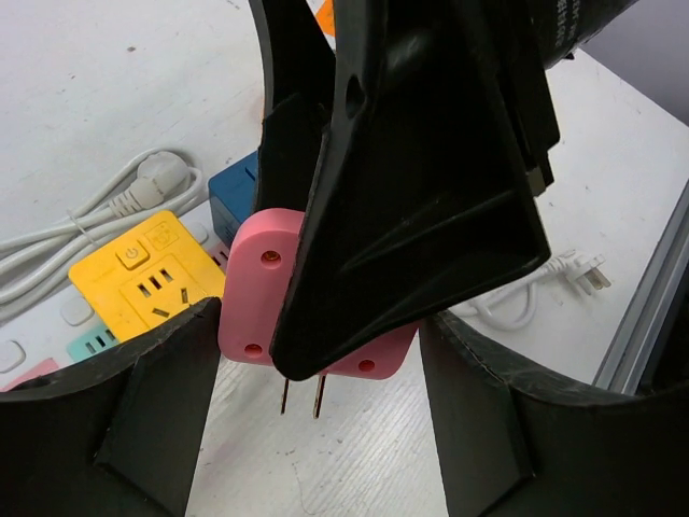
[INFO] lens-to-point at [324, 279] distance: 10.7 centimeters.
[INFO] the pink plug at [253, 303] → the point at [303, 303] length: 2.8 centimeters.
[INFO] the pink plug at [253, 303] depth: 13.1 centimeters.
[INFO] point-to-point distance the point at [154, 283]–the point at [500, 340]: 25.9 centimeters.
